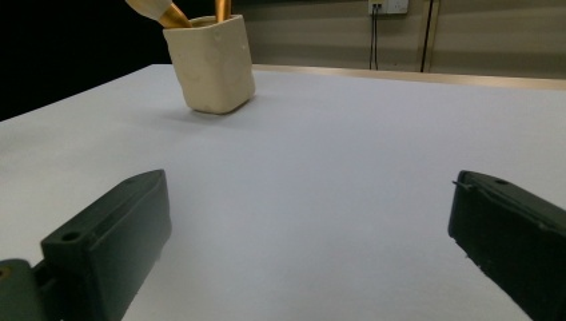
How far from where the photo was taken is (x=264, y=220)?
0.213 metres

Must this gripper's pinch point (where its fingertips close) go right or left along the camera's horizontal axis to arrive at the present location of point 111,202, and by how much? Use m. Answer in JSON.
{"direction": "left", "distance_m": 0.050}

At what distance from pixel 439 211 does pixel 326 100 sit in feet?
0.711

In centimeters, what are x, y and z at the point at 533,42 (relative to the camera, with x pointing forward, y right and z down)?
(112.9, 98.2, -46.1)

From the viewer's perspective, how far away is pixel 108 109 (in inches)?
18.11

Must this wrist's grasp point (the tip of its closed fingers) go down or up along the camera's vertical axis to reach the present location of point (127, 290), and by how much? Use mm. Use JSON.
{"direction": "down", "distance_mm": 24}

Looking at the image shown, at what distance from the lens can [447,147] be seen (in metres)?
0.258

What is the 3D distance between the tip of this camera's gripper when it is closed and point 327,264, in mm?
87

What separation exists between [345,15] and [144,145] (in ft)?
4.436

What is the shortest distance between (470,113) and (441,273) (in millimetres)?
214

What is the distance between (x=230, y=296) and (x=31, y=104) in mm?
822

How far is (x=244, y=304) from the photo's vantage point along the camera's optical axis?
0.161 m

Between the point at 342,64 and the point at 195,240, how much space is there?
150.9 centimetres

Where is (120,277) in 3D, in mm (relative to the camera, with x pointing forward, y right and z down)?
(65, -37, 27)

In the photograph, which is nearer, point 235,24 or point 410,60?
point 235,24

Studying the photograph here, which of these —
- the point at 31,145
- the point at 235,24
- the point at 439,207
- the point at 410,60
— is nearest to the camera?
the point at 439,207

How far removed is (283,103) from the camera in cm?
38.8

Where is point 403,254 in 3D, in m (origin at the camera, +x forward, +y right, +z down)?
(0.174, 0.073, 0.057)

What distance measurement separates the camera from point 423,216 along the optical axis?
19.7 centimetres

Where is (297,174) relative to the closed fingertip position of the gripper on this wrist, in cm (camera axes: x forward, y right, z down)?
(14.2, 0.4, 0.6)

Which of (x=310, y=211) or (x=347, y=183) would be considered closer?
(x=310, y=211)

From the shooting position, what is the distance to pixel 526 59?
3.838 feet

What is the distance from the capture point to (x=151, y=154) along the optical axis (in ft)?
1.042

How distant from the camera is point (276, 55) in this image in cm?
171.3

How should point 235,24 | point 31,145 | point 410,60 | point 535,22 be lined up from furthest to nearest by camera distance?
point 410,60 > point 535,22 > point 31,145 > point 235,24

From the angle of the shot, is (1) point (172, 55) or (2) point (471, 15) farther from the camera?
(2) point (471, 15)

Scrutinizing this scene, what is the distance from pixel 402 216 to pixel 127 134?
1.104ft
